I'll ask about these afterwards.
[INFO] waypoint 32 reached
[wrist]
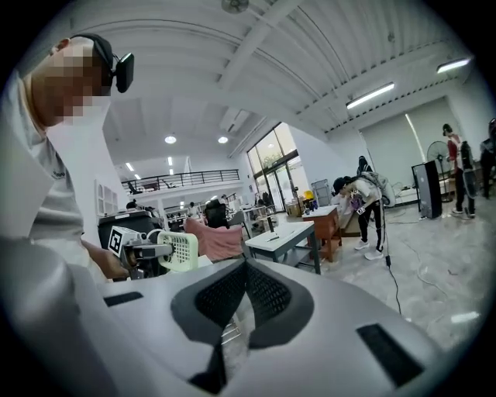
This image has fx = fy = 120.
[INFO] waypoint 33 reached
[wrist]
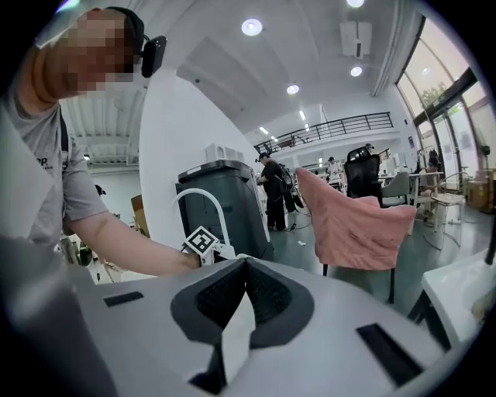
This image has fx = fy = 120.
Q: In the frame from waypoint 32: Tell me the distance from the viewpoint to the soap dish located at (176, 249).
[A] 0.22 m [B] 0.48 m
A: A
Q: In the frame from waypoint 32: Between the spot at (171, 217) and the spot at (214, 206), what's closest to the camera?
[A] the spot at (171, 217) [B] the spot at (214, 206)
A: B
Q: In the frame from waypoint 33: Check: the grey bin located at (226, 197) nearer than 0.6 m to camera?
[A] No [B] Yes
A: A
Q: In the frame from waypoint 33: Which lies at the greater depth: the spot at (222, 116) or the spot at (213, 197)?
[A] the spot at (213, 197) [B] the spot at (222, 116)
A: B
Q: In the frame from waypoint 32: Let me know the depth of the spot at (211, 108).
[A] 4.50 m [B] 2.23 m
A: A
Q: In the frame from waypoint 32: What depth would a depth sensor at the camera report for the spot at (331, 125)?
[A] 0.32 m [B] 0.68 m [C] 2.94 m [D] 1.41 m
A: C
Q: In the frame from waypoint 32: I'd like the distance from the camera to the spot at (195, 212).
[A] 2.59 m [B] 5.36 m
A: B
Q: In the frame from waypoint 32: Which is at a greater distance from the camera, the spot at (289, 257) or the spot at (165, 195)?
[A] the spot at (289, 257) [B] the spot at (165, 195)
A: B
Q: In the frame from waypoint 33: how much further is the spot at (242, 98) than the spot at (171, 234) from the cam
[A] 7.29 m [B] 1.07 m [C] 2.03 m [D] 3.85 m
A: D
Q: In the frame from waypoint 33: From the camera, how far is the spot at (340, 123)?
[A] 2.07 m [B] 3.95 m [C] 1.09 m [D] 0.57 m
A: B
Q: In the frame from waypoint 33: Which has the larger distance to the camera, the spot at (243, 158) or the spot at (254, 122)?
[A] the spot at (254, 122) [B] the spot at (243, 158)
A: A
